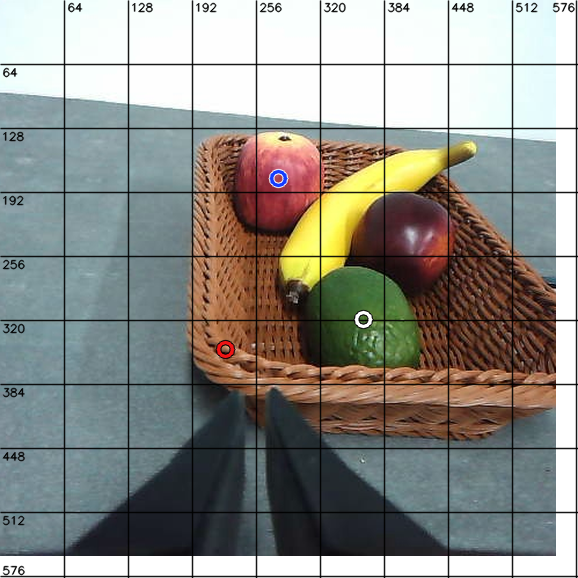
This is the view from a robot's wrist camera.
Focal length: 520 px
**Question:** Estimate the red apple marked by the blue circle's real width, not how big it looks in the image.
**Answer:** 6.7 cm

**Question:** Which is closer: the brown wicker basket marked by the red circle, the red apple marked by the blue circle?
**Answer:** the brown wicker basket

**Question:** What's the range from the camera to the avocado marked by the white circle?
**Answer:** 25.1 cm

